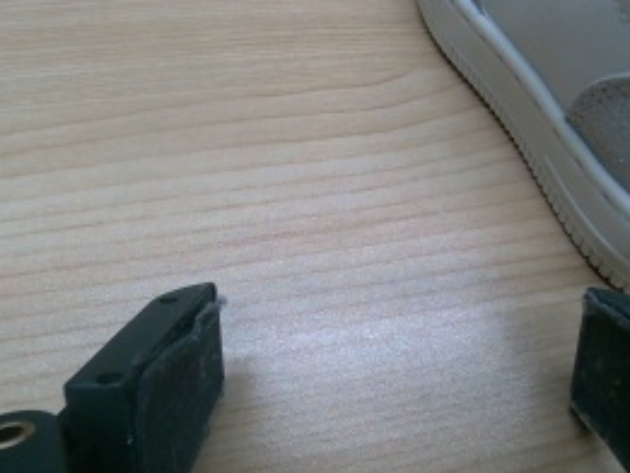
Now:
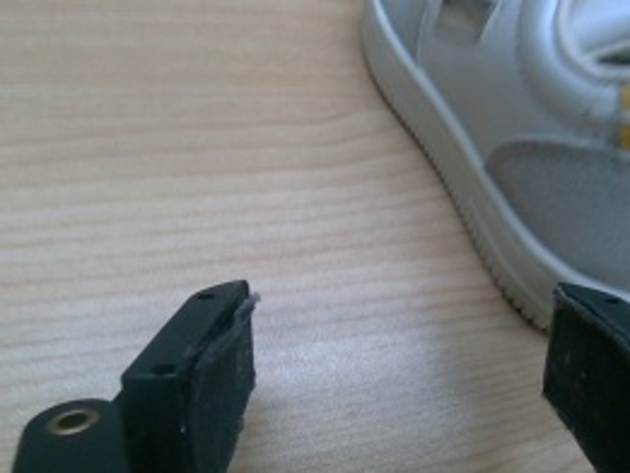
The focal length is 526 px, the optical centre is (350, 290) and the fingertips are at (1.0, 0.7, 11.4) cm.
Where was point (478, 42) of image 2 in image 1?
out of view
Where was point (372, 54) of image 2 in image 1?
[428, 7]
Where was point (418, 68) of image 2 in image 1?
[483, 14]
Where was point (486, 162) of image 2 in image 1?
[567, 113]
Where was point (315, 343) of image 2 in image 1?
[380, 321]
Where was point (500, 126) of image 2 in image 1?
[587, 67]
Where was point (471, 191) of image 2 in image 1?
[548, 149]
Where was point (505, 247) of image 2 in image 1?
[590, 208]
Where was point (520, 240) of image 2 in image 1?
[609, 198]
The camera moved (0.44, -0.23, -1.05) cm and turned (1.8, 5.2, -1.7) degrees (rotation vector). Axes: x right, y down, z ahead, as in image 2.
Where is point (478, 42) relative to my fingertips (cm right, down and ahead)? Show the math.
Same point in image 1: out of view, so can't triangulate
Depth ≈ 12.0 cm
Right of the camera = (x - centre x) × depth / focal length = (478 - 350) × 12.0 / 526 = 2.9 cm
Down from the camera = (y - centre y) × depth / focal length = (42 - 290) × 12.0 / 526 = -5.7 cm
From the fingertips = (right, down, depth) - fingertips = (2.9, -5.7, 12.0) - (1.0, 0.7, 11.4) = (1.9, -6.4, 0.6) cm
Between the fingers? no
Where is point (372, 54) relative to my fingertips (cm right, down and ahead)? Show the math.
Same point in image 1: (428, 7)
Lens distortion: small
Corrected for the turn = (428, 7) rotated by (-1.8, -5.2, 1.7) degrees = (387, 32)
Parallax in y = 32 - 54 = -22 px
Pixels from centre = 32 - 290 = -258 px
Depth = (focal length × move down - pixels from centre × move ahead) / parallax = (526 × (-0.23) - (-258) × (-1.05)) / (-22) = (-120.98 - 270.9) / (-22) = -391.88 / (-22) = 17.8 cm
Right of the camera = (x - centre x) × depth / focal length = (372 - 350) × 17.8 / 526 = 0.7 cm
Down from the camera = (y - centre y) × depth / focal length = (54 - 290) × 17.8 / 526 = -8.0 cm
From the fingertips = (right, down, depth) - fingertips = (0.7, -8.0, 17.8) - (1.0, 0.7, 11.4) = (-0.3, -8.7, 6.4) cm
Between the fingers? no
